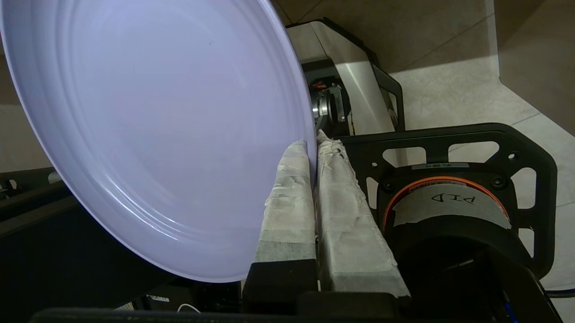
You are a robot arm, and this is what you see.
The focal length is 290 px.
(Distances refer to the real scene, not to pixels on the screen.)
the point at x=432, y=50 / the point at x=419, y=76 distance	2.9 inches
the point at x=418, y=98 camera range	34.3 inches
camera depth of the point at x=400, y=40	32.5 inches
